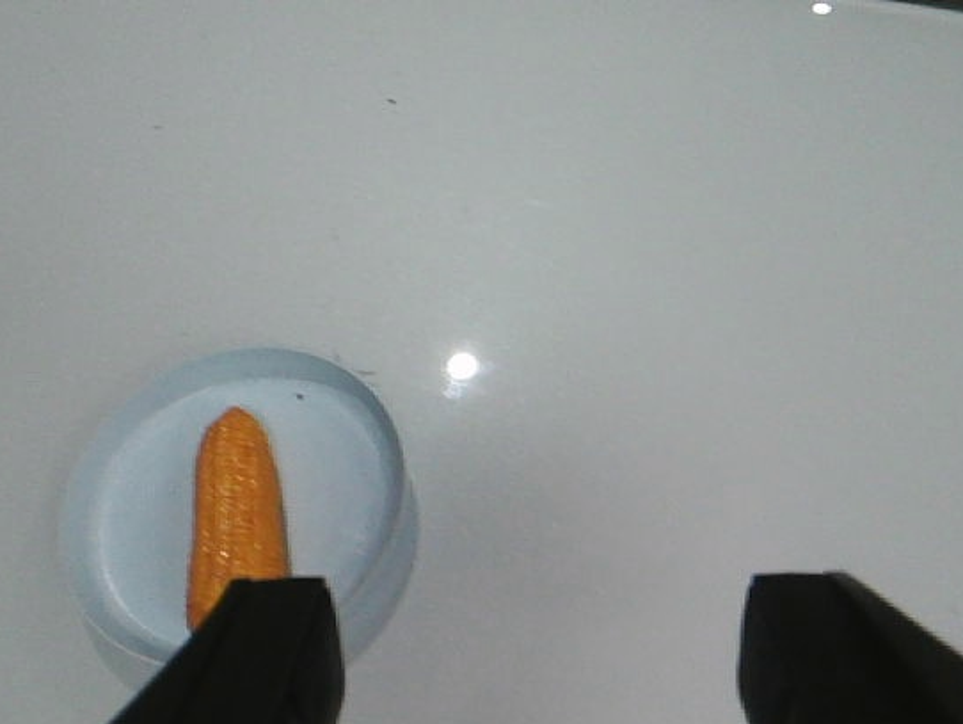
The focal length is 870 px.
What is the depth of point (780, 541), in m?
0.470
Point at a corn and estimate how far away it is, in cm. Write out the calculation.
Pixel: (237, 513)
Edges: (195, 518), (285, 523)
Size in the image = sqrt((285 - 195)^2 + (523 - 518)^2) = 90 px
Physical size ≈ 4.4 cm
Distance = focal length * physical size / size in the image = 870 * 4.4 / 90 = 42.5 cm
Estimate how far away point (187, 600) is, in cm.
43.3
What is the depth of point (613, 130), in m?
0.600
